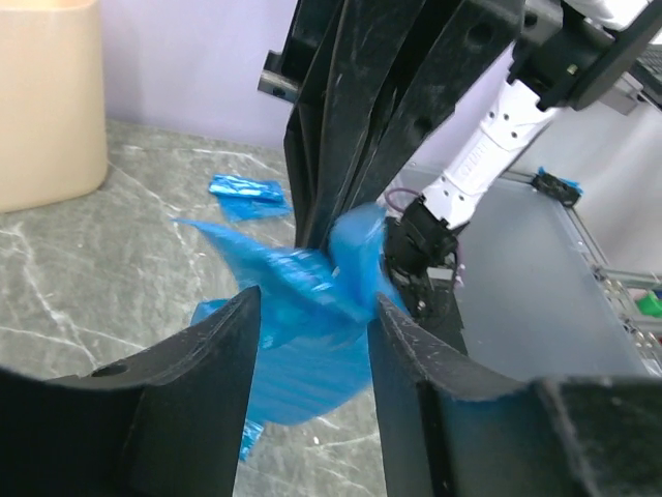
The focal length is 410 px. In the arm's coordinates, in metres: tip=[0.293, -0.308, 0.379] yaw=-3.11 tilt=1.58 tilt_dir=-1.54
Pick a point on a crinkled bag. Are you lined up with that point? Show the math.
Crinkled bag: at (318, 299)
Where the gripper would land, going straight down: (306, 315)
Offset right in the picture ~ 0.000 m
Offset up in the picture ~ -0.006 m (measured parallel to the ground, though from here the point appears above the landing spot)
Picture right, in the arm's axes = (cos(yaw), sin(yaw)) = (cos(-3.11), sin(-3.11)) = (-1.000, -0.032)
Picture up, in the arm's axes = (-sin(yaw), cos(yaw)) = (0.032, -1.000)
Move = offset right * picture right + offset up * picture up = 0.000 * (-1.000, -0.032) + (-0.006) * (0.032, -1.000) = (0.000, 0.006) m
New position = tip + move = (0.293, -0.308) + (0.000, 0.006) = (0.293, -0.302) m
Distance to move = sqrt(0.000**2 + 0.006**2) = 0.006 m
Lined up (within 0.02 m)? 0.006 < 0.02, so yes
